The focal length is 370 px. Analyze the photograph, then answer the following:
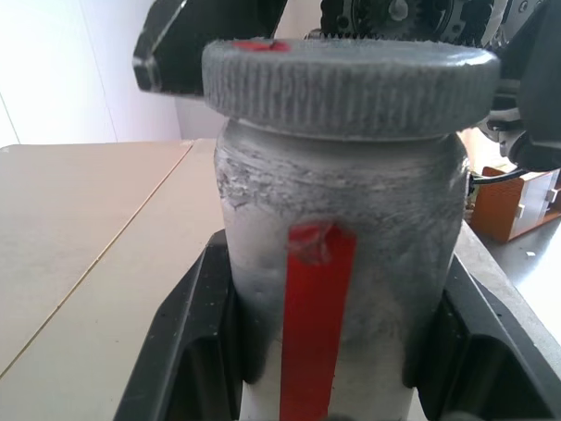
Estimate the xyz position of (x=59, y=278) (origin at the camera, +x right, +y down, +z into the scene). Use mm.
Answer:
(-216, 66, 355)

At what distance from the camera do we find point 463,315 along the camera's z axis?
0.061m

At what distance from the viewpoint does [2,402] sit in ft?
0.785

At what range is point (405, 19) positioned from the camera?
0.112 m

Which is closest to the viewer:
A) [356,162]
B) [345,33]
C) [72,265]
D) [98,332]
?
[356,162]

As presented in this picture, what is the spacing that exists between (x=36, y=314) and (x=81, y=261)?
0.076 metres

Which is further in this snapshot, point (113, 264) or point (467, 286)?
point (113, 264)

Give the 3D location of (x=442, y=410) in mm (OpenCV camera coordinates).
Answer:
(29, 36, 65)

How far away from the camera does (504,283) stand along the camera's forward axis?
0.298 m

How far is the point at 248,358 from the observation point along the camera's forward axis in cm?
7.1

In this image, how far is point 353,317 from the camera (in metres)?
0.058

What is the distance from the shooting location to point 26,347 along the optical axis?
0.922ft

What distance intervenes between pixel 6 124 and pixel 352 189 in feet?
3.223

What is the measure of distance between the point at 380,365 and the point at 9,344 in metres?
0.327

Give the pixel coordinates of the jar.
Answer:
(339, 266)

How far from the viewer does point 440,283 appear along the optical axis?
0.063 m

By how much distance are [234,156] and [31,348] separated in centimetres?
31.0

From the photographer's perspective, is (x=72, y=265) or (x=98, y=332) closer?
(x=98, y=332)
